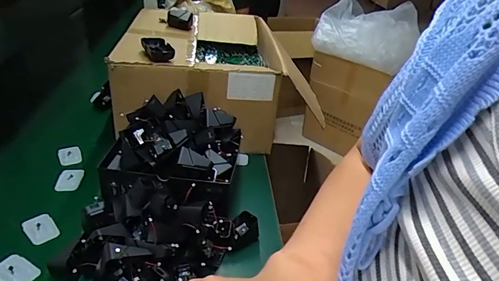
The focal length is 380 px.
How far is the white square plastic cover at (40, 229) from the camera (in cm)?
66.3
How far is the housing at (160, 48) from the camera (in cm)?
81.1
